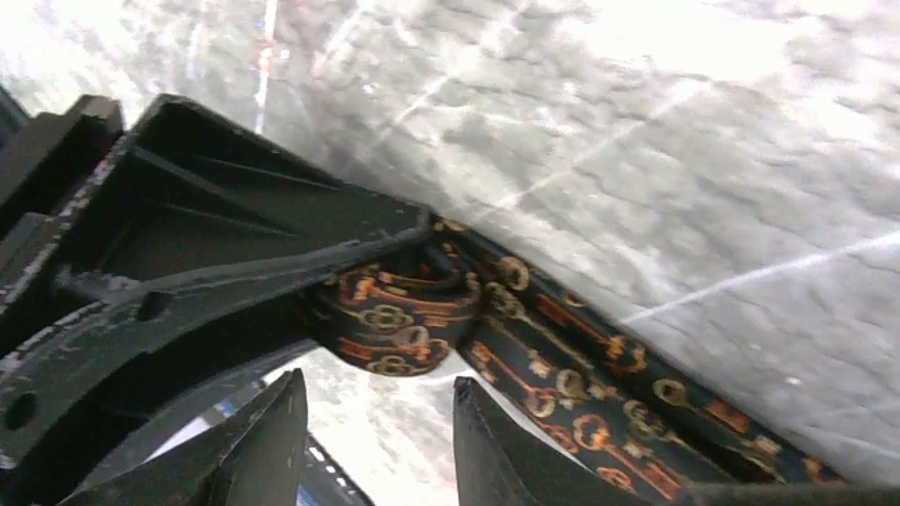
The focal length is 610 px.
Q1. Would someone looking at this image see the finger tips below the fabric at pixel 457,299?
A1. Yes.

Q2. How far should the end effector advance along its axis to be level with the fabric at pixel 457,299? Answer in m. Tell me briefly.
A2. Approx. 0.030 metres.

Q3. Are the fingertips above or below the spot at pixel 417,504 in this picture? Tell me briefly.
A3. The fingertips appear above the spot at pixel 417,504 in the picture.

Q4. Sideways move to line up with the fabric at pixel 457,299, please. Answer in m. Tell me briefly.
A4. Estimate: 0.021 metres to the right.

